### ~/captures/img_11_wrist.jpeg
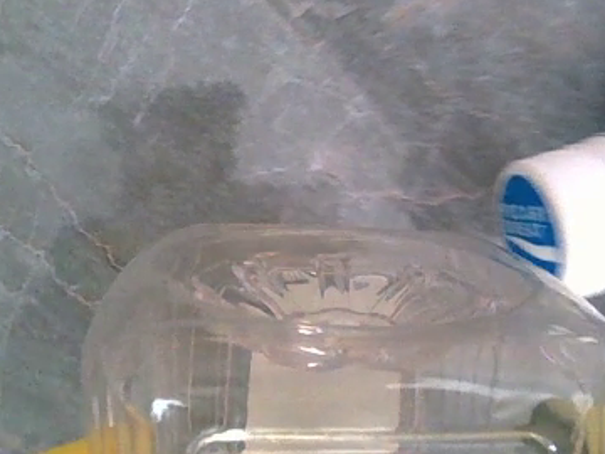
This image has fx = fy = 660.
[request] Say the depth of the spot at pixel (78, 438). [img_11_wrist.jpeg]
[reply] Around 0.153 metres.
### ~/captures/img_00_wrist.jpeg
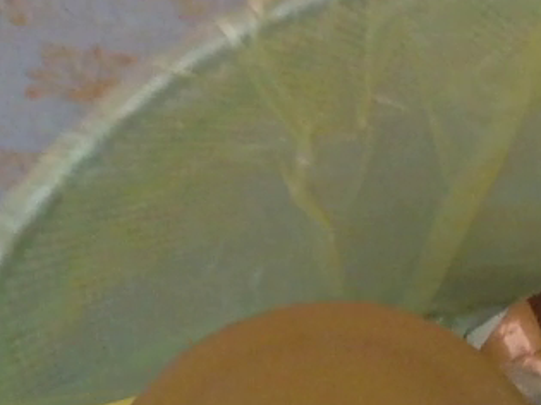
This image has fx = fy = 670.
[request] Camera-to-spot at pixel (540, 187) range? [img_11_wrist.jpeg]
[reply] The depth is 0.124 metres.
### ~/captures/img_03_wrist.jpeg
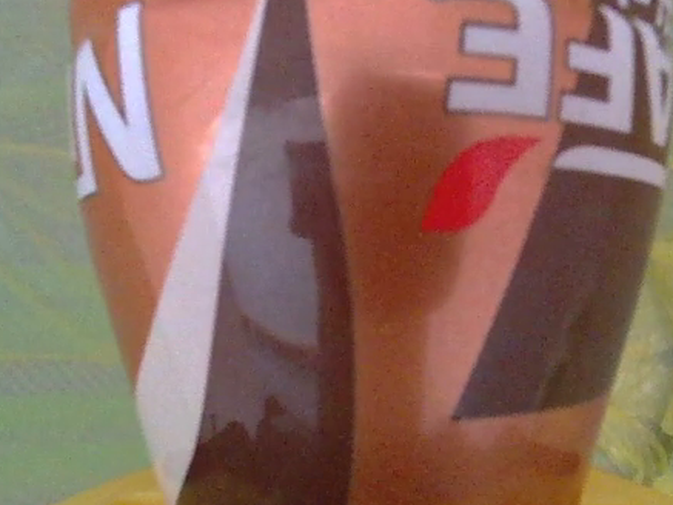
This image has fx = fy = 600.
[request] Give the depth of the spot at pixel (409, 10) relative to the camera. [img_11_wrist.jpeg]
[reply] Looks like 0.154 metres.
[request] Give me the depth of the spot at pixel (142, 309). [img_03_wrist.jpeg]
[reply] Close to 0.052 metres.
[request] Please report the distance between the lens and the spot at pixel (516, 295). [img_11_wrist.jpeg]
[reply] It's 0.165 metres away.
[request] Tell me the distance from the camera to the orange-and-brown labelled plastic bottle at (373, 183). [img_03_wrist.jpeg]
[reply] Approximately 0.044 metres.
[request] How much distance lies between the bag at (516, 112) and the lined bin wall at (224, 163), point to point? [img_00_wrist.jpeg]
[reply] Roughly 0.093 metres.
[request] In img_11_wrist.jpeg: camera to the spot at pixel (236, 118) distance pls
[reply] Its depth is about 0.150 metres.
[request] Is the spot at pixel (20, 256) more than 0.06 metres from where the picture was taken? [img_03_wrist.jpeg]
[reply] yes
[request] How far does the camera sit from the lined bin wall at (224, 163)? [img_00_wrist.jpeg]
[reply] It's about 0.203 metres away.
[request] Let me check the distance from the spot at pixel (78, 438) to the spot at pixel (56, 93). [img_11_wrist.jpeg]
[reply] Best guess: 0.077 metres.
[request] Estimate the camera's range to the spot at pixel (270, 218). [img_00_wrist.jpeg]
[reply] Depth: 0.233 metres.
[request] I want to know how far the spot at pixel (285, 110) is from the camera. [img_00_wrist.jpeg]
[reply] That's 0.196 metres.
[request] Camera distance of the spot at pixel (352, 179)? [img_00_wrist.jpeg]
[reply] Roughly 0.234 metres from the viewpoint.
